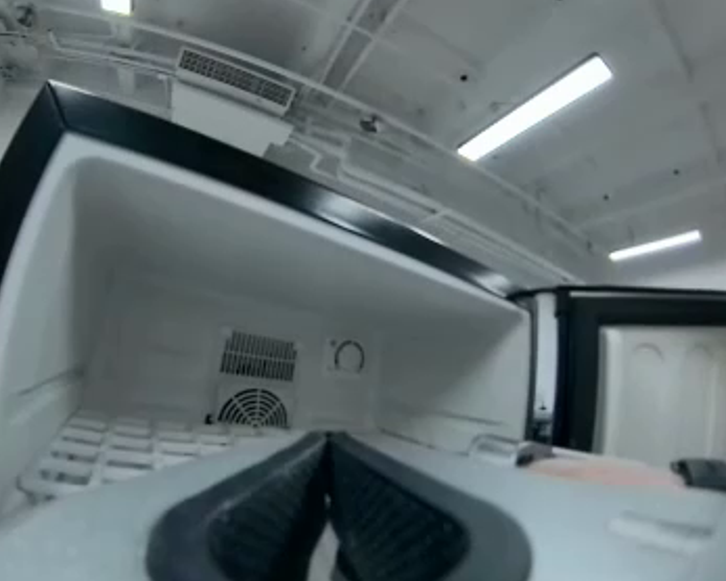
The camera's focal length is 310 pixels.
Measured from the camera, the spot at pixel <444, 164> is 10.8 feet away.
When the spot at pixel <444, 42> and the spot at pixel <206, 228> are compared by camera distance, the farther is the spot at pixel <444, 42>.
By my estimate, the spot at pixel <65, 391> is 0.5 feet from the camera.
The distance between the lens and the spot at pixel <457, 74> is 7.9 feet.
The distance between the lens and the spot at pixel <220, 51> is 5.3 feet.
The estimated depth of the spot at pixel <132, 366> from the camera is 0.8 feet.
